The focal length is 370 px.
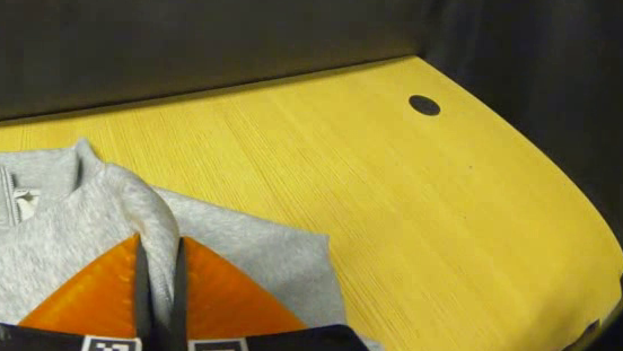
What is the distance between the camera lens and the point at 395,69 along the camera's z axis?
2.598 ft

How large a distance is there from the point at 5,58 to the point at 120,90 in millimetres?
158

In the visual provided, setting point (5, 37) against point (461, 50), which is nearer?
point (5, 37)

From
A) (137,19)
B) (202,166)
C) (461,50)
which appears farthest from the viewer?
(461,50)

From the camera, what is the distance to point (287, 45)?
0.513m

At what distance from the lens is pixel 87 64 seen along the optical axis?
0.339 meters

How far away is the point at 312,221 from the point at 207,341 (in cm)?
34.8

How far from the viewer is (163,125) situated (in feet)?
1.477

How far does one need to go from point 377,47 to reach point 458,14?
11.95 inches

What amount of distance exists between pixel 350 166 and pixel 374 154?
0.058 m

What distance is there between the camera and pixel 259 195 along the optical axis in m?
0.428

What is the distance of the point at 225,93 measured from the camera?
539 mm

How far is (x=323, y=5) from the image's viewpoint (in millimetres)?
492

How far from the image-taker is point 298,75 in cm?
64.0

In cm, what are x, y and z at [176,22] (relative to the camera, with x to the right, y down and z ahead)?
(-15.3, -20.6, 36.8)

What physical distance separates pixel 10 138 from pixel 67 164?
0.422ft

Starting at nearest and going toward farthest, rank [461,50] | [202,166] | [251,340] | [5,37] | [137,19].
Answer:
[251,340] → [5,37] → [137,19] → [202,166] → [461,50]

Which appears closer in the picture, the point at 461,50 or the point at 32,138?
the point at 32,138

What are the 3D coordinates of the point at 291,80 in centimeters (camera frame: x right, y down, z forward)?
(-3.1, -18.8, 62.3)

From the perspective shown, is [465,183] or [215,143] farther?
[465,183]

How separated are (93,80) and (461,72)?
2.989ft

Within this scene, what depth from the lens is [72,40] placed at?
0.304 metres

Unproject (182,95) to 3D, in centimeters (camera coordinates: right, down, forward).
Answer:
(-19.2, -13.5, 50.0)
